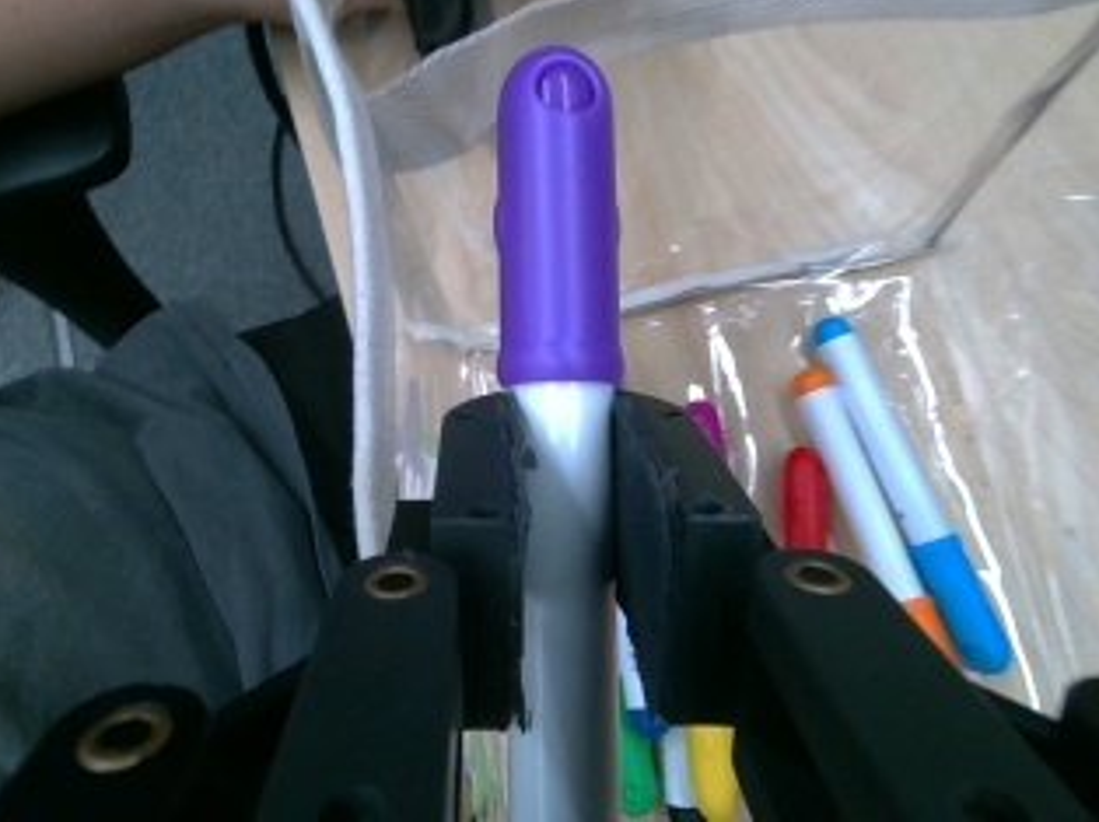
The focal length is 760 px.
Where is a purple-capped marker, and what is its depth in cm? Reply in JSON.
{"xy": [561, 208], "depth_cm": 11.4}
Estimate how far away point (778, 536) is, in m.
0.284
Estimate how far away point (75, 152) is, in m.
0.379
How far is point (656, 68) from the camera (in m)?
0.345
